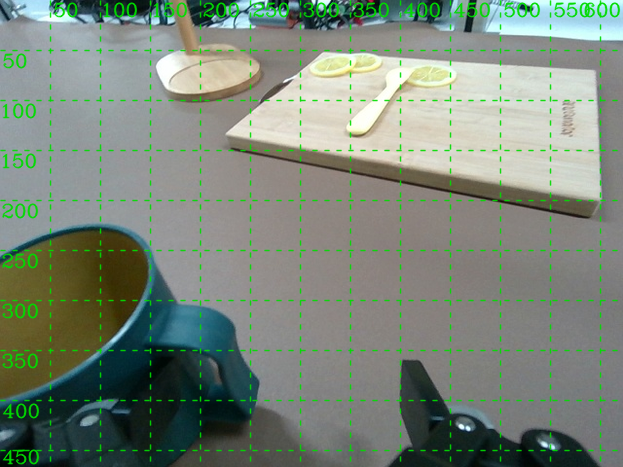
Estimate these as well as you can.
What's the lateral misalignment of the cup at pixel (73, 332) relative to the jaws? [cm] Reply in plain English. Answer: Centering the tool tip on the cup at pixel (73, 332) calls for a sideways translation of 10.9 cm left.
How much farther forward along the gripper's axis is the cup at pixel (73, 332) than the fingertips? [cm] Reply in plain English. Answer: The forward distance from the fingertips along the tool axis to the cup at pixel (73, 332) is 2.1 cm.
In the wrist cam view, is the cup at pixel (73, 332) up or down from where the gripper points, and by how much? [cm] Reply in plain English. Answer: The gripper's vertical error to the cup at pixel (73, 332), expressed in its own frame, is 1.4 cm up.
